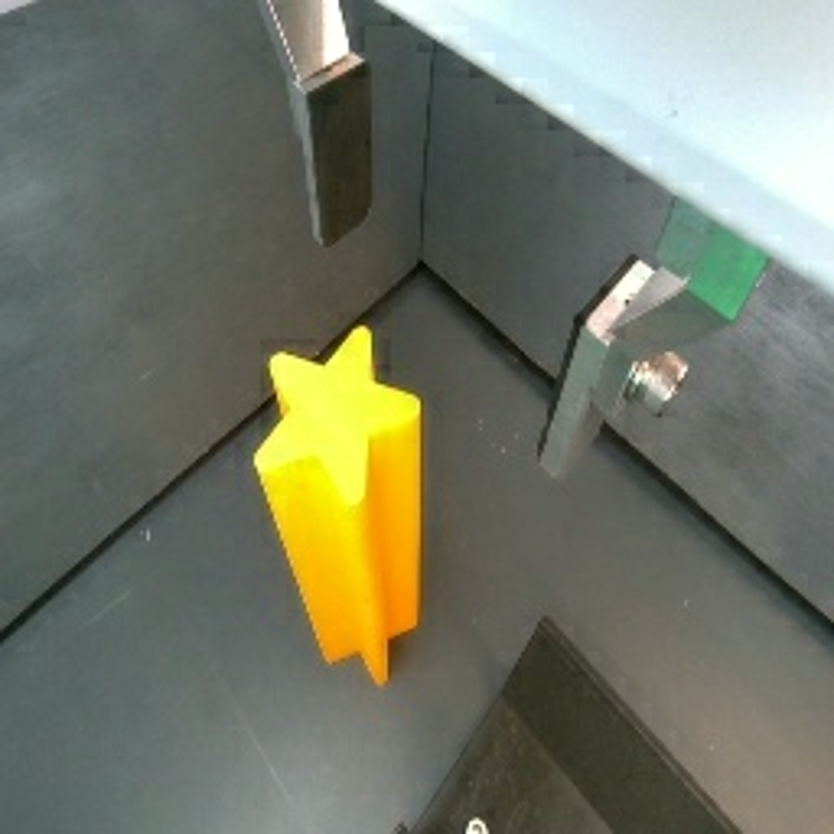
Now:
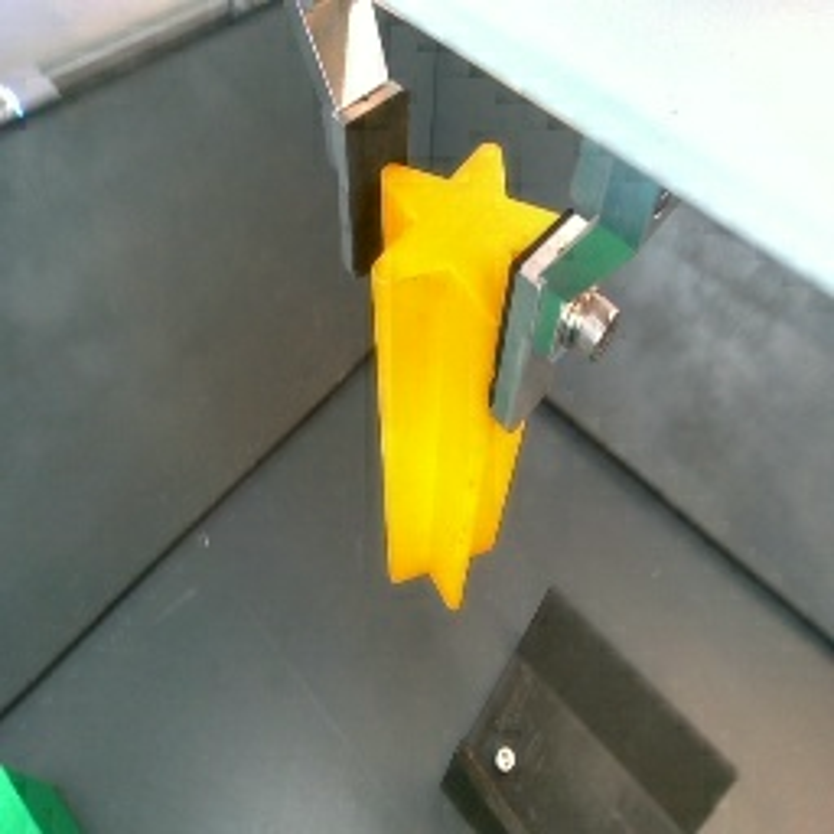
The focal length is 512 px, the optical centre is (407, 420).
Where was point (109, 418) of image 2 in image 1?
[30, 392]
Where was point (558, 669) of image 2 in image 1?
[551, 721]
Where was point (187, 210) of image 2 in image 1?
[128, 154]
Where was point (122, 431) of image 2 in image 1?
[46, 407]
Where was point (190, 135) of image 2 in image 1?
[132, 66]
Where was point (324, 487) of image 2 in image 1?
hidden
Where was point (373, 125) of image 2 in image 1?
moved
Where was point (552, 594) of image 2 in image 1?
[546, 626]
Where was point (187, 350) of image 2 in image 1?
[127, 316]
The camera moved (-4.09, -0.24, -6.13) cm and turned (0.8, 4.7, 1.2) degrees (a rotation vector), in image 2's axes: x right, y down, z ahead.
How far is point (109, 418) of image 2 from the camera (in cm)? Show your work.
In image 1: (30, 392)
Lens distortion: small
Without the rotation = (30, 392) rotated by (-0.8, -4.7, -1.2) degrees = (-39, 406)
Disparity in x = -39 - 109 = -148 px
Pixels from centre = -39 - 407 = -446 px
Depth = (focal length * move right - pixels from centre * move ahead) / disparity = (512 * (-4.09) - (-446) * (-6.13)) / (-148) = (-2094.08 - 2733.98) / (-148) = -4828.06 / (-148) = 32.6 cm
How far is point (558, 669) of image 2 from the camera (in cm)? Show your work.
In image 1: (551, 721)
Lens distortion: small, but non-square pixels can throw off triangulation
Depth ~ 31.3 cm
